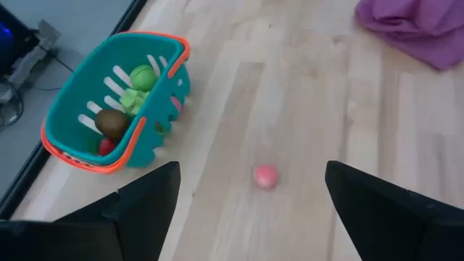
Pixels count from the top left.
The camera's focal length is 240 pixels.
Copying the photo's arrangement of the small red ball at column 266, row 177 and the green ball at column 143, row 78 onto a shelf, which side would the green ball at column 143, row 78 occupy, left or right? Left.
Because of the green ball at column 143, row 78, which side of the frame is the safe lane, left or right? Right.
